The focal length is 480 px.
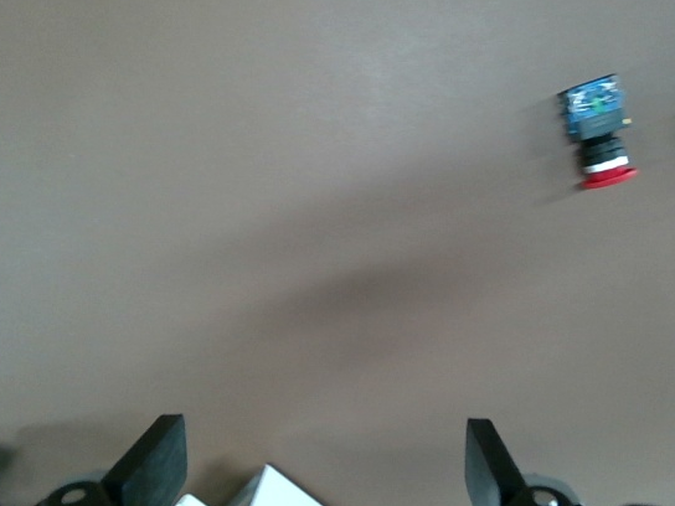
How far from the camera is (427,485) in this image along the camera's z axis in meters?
0.460

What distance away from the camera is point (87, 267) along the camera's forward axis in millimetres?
441

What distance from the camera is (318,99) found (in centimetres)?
38.5

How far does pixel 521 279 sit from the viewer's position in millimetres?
401

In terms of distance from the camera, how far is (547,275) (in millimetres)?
398

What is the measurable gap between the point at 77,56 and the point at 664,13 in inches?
17.95

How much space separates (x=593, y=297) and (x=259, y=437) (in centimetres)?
33.3

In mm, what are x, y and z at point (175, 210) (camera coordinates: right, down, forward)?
(-139, -37, 420)

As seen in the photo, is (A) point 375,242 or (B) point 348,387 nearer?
(A) point 375,242

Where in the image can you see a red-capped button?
[596,143]

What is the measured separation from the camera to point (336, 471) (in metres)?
0.467

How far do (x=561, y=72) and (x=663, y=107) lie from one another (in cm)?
8.4

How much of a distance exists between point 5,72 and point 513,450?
552mm

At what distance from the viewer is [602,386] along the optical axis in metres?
0.417

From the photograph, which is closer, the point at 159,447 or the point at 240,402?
the point at 159,447

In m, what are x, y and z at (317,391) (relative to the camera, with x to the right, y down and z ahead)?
(-0.019, 0.129, 0.448)

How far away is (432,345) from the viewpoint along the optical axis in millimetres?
424

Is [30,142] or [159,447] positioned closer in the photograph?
[159,447]
